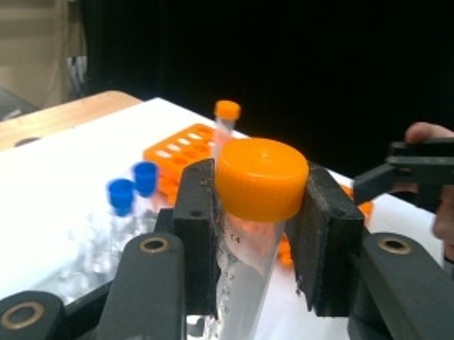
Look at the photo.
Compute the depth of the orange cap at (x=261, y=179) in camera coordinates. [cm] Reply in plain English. The depth of the orange cap at (x=261, y=179) is 8.6 centimeters.
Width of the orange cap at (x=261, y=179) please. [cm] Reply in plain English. For the orange cap at (x=261, y=179), the width is 2.3 centimeters.
